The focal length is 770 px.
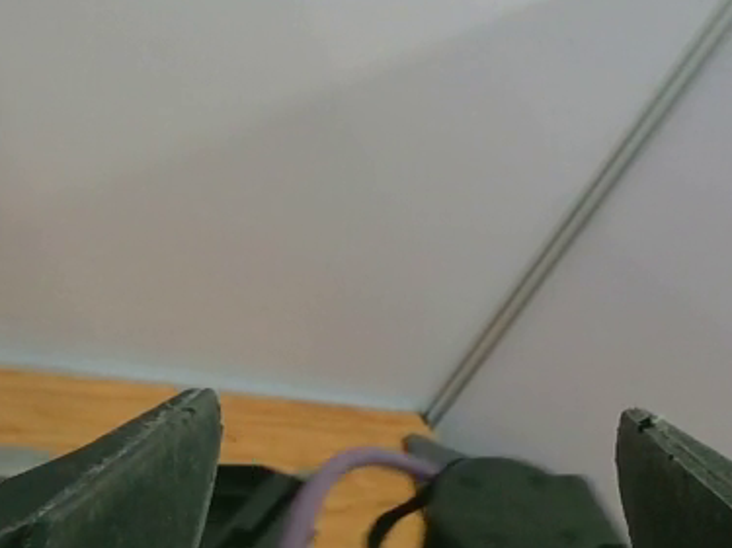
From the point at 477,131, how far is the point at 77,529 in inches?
36.92

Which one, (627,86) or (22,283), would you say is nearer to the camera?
(22,283)

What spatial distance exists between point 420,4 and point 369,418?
611 mm

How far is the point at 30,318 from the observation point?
0.852 metres

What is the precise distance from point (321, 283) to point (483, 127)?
29.3 cm

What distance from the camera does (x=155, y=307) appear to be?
919mm

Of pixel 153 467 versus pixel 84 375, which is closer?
pixel 153 467

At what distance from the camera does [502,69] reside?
3.110ft

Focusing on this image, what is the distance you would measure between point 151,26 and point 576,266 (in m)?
0.710

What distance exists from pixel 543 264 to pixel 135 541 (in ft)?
3.691

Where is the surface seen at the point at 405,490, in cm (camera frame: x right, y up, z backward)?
(5.5, -30.4, -105.3)

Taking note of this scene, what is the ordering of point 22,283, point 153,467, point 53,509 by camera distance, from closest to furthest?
1. point 53,509
2. point 153,467
3. point 22,283

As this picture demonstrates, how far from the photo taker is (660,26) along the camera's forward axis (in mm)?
1028

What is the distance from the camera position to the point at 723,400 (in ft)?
3.101

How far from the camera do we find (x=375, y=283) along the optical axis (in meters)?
1.068

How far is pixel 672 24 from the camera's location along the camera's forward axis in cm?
103.5

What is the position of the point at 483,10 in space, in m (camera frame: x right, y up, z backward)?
(0.135, 0.301, -0.886)

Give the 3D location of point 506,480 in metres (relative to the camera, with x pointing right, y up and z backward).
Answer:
(0.052, -0.076, -0.275)

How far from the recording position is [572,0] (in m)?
0.936

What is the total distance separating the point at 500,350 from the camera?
4.070ft

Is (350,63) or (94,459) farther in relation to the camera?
(350,63)

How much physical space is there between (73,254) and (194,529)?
2.461ft

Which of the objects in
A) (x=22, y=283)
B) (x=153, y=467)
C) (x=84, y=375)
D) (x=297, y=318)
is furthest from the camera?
(x=297, y=318)
